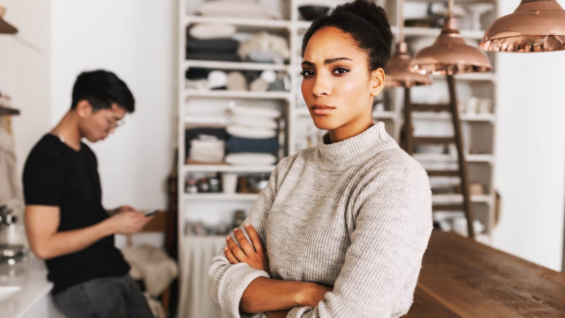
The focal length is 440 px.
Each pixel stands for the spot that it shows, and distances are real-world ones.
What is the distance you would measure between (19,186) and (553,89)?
4199 millimetres

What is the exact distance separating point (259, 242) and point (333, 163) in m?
0.34

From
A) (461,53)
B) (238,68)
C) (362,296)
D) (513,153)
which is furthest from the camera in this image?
(513,153)

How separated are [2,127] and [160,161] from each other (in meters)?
1.56

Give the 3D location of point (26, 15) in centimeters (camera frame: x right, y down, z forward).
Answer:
(-151, -85, 259)

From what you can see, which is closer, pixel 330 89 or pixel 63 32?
pixel 330 89

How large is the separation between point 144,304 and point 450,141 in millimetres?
2583

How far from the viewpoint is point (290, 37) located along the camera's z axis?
131 inches

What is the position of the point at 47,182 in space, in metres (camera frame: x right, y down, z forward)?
(-0.95, 0.10, 1.78)

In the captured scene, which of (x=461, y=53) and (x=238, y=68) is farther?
(x=238, y=68)

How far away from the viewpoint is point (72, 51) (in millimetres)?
3336

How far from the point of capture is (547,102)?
393 cm

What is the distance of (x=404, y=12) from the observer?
12.6ft

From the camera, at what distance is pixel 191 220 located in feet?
11.9

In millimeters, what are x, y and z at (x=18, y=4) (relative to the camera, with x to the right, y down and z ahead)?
(-1445, -846, 2412)

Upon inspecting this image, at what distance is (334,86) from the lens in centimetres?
109

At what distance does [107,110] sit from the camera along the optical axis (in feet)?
6.65

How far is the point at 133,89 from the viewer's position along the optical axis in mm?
3518

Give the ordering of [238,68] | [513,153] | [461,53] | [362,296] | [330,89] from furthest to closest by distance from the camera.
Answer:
[513,153] → [238,68] → [461,53] → [330,89] → [362,296]

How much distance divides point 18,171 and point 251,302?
1.83 meters

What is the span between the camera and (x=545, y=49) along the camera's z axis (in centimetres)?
152

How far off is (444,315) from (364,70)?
0.80 m

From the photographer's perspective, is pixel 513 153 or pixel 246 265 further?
pixel 513 153
